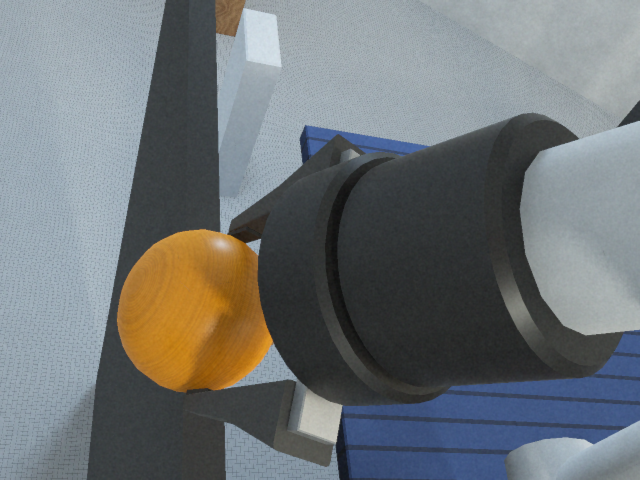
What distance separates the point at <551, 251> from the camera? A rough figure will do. 0.18 meters
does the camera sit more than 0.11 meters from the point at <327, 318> yes
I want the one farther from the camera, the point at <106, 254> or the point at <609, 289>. the point at <106, 254>
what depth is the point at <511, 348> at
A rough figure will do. 0.19 meters
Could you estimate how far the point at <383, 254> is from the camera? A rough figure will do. 0.20 meters
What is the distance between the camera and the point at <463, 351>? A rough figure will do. 0.20 meters
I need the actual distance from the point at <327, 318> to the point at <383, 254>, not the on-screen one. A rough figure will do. 0.03 meters
